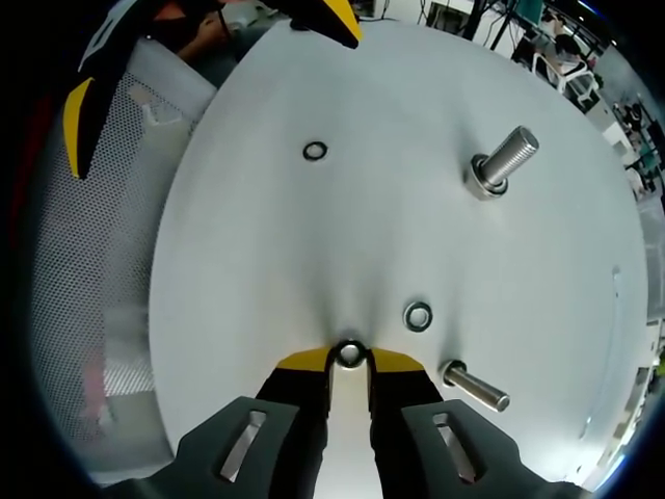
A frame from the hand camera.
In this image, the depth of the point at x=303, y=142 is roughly 0.15 metres.
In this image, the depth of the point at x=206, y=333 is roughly 0.13 metres.
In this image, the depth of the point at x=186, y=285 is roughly 0.13 metres.
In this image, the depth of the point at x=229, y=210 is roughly 0.14 metres.
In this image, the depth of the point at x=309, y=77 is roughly 0.17 metres.
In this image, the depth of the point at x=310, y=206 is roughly 0.14 metres.
